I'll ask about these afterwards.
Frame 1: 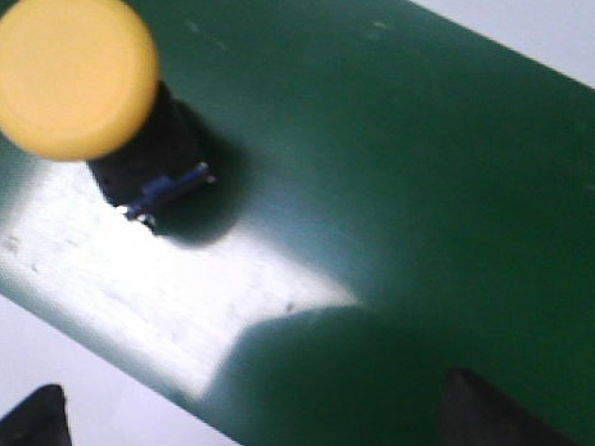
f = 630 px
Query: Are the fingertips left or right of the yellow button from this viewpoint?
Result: Right
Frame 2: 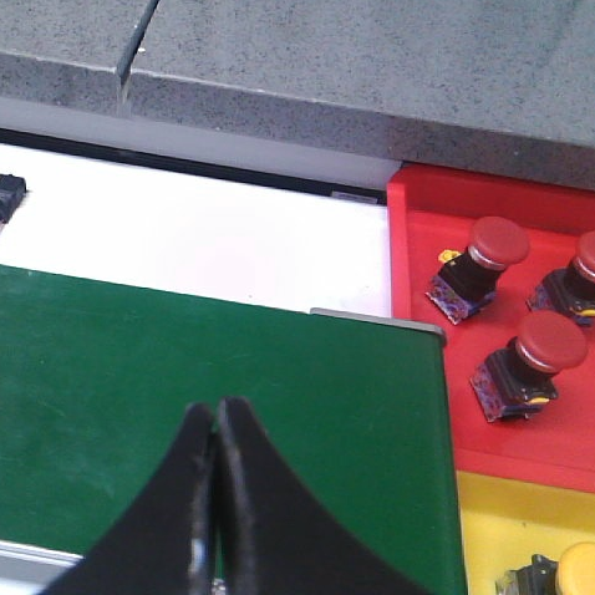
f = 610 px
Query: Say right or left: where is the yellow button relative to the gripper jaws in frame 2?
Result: Right
